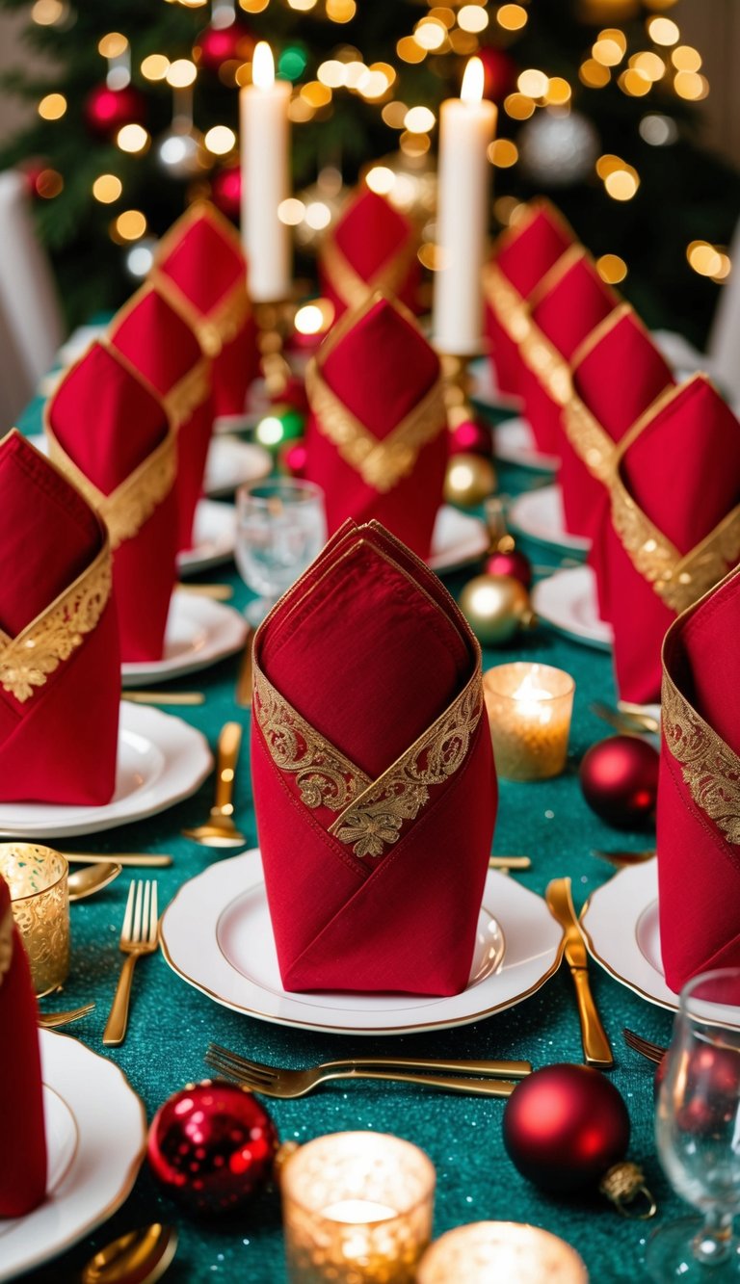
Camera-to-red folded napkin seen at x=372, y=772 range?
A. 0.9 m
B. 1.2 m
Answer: B
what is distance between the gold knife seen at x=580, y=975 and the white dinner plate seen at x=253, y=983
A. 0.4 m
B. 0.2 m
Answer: B
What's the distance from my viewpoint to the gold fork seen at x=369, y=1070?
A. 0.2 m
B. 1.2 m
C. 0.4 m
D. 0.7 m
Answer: B
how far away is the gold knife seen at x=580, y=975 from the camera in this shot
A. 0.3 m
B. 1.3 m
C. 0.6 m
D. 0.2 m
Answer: B
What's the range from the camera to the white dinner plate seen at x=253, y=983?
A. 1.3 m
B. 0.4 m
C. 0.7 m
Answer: A
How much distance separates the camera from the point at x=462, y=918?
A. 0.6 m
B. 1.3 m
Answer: B
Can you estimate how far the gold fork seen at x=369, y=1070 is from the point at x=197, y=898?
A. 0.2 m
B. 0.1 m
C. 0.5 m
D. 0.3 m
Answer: A
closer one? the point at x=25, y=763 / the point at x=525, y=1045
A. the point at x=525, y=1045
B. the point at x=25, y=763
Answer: A
